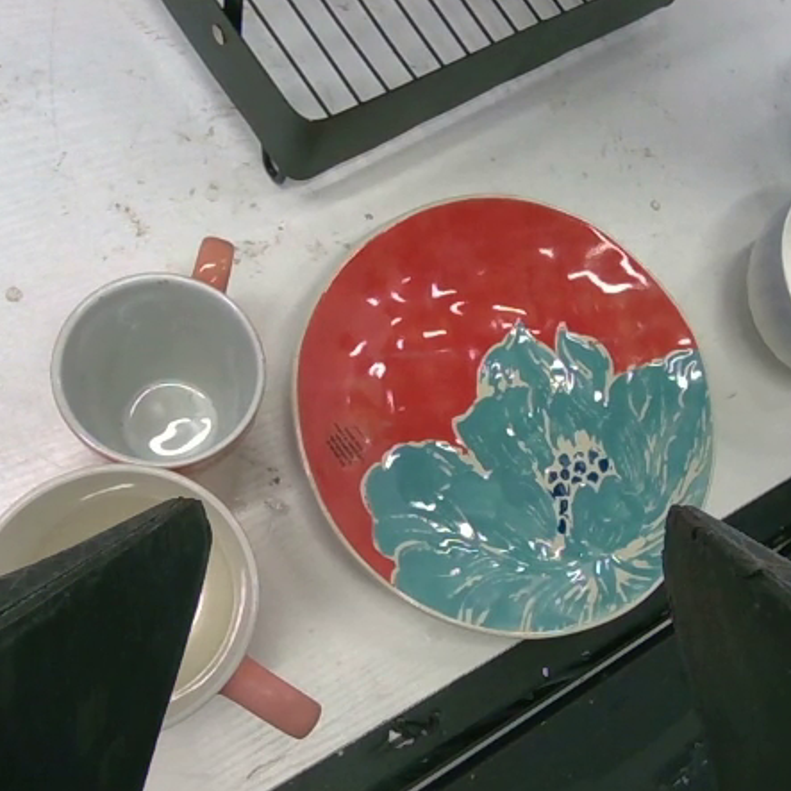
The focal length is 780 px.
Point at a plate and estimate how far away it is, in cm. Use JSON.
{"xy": [504, 402], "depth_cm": 38.3}
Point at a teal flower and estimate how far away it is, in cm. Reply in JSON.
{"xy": [518, 516], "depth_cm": 37.3}
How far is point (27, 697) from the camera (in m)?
0.089
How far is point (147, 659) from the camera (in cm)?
12.1
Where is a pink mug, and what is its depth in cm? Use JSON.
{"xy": [88, 499], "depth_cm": 23.7}
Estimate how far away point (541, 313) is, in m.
0.400
